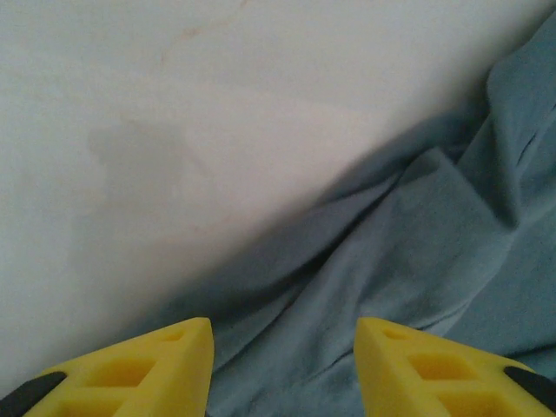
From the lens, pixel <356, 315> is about 145 millimeters away.
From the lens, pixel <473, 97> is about 177 millimeters away.
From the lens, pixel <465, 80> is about 174 millimeters away.
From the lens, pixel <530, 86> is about 158 millimeters away.
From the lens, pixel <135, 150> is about 125 millimeters away.
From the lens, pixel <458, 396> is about 58 millimeters away.
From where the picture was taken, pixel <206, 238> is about 139 millimeters away.
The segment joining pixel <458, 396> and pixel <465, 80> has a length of 165 millimeters.
